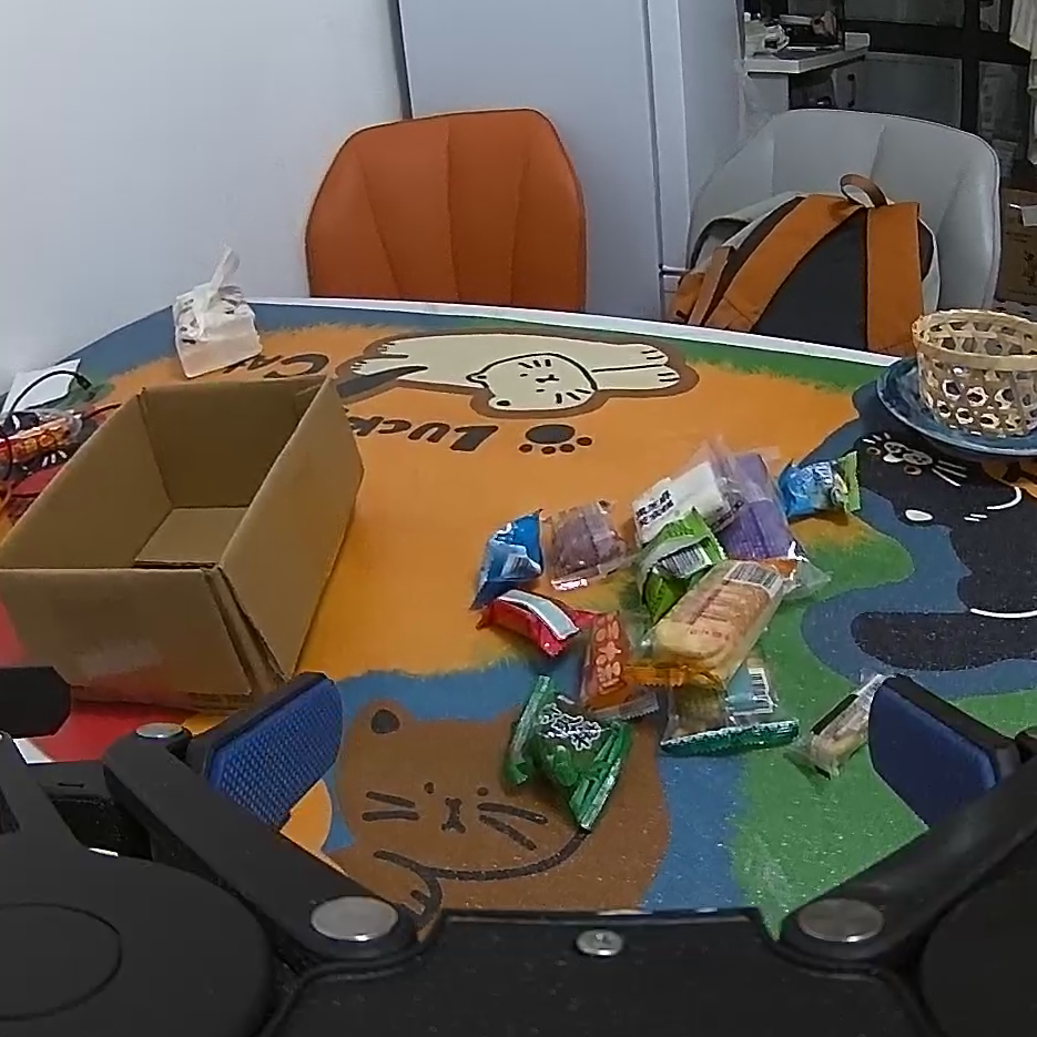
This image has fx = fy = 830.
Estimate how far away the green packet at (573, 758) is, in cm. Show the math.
Physical size: about 5.0 cm
Endpoints: (514, 724), (615, 782)
Size in the image = sqrt((615 - 514)^2 + (782 - 724)^2) = 116 px
Depth = focal length * physical size / size in the image = 830 * 5.0 / 116 = 35.8 cm
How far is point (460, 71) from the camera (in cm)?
133.2
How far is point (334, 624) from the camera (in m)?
0.453
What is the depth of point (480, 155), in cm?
131.0
